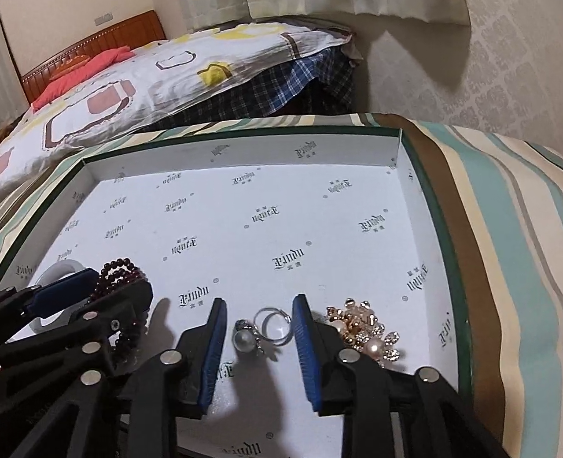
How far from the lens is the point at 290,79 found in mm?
656

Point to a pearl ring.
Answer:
(262, 332)

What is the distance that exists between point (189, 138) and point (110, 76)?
3.047 ft

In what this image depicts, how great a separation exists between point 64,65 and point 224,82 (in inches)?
75.84

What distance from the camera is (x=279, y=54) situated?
2.011ft

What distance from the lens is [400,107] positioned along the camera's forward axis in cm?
73.0

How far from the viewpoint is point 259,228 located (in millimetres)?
178

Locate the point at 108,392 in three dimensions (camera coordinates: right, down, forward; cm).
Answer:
(-4.6, 4.4, 5.2)

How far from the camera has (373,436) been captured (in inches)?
1.72

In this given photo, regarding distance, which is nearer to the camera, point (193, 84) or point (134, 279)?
point (134, 279)

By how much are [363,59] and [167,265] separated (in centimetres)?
86.5

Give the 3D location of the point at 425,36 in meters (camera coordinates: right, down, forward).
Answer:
(0.390, -0.502, 0.497)

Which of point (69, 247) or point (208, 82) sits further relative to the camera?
point (208, 82)

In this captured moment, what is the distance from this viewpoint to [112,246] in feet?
0.607

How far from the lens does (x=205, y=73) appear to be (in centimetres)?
55.9

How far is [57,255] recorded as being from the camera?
18.8cm

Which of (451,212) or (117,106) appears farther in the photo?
(117,106)

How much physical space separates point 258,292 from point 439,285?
96 mm
